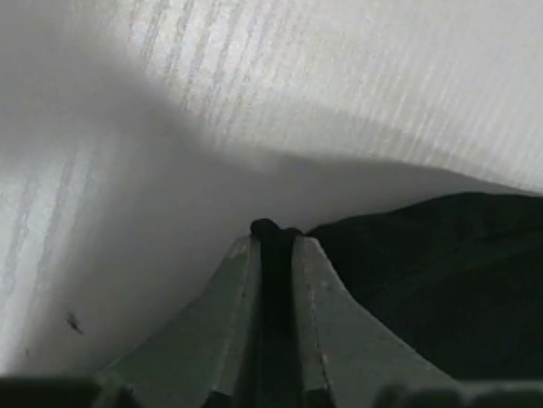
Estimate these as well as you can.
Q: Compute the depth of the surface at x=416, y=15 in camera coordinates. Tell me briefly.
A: The z-distance from the camera to the surface at x=416, y=15 is 0.185 metres.
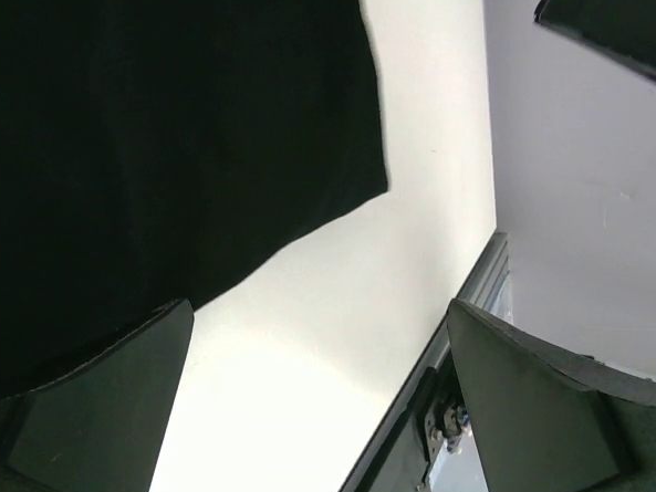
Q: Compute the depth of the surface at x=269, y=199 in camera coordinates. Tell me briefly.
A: The z-distance from the camera to the surface at x=269, y=199 is 0.219 metres.
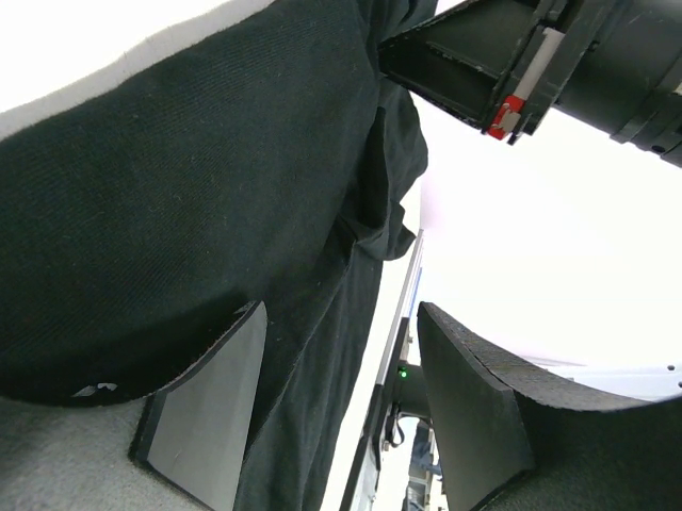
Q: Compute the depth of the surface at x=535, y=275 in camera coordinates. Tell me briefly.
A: The z-distance from the camera to the surface at x=535, y=275 is 0.745 metres.
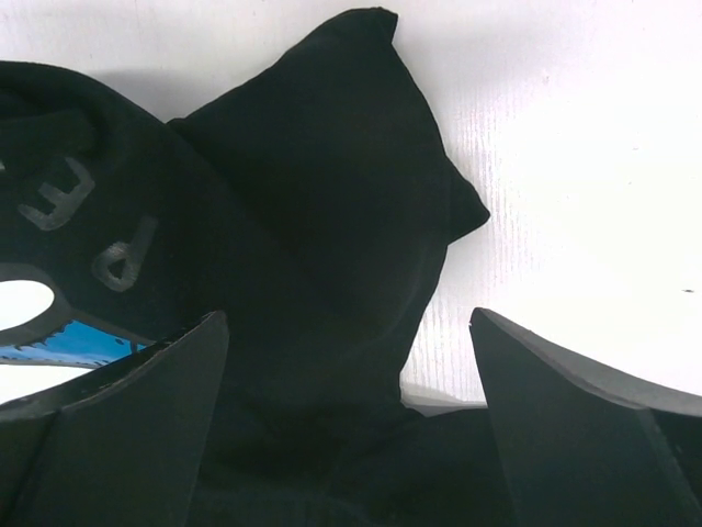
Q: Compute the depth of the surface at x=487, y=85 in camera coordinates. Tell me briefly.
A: The z-distance from the camera to the surface at x=487, y=85 is 0.214 metres.
